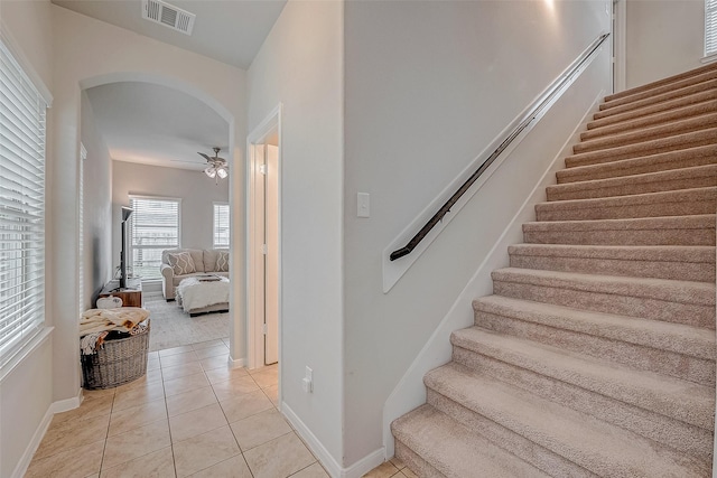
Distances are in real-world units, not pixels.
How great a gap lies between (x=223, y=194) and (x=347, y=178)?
694 centimetres

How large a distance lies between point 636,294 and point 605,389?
584 mm

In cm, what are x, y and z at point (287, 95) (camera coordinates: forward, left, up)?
(214, 49, 99)

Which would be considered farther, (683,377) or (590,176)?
(590,176)

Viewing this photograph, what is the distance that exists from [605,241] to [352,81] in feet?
6.43

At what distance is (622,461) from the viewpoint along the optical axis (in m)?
1.10

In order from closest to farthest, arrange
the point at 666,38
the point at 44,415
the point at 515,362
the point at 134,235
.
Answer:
the point at 515,362 → the point at 44,415 → the point at 666,38 → the point at 134,235

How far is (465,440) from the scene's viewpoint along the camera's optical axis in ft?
4.95

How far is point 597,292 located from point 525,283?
0.40 meters

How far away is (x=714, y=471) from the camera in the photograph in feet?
2.96

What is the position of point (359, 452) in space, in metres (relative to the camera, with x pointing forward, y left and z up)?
(1.58, 0.00, -1.09)

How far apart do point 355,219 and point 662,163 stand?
8.02ft

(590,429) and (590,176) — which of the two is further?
(590,176)

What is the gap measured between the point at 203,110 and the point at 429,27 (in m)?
3.21

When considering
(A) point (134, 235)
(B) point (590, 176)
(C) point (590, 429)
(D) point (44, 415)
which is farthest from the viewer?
(A) point (134, 235)

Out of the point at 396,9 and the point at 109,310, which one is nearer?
the point at 396,9

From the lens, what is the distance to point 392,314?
5.53 feet

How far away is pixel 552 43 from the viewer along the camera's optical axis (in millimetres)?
2984

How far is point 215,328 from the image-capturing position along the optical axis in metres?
4.18

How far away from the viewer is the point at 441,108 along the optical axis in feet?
6.31

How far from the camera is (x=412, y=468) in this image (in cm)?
157

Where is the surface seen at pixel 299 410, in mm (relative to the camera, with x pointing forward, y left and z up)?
(1946, 370, -1079)

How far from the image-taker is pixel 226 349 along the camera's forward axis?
340cm
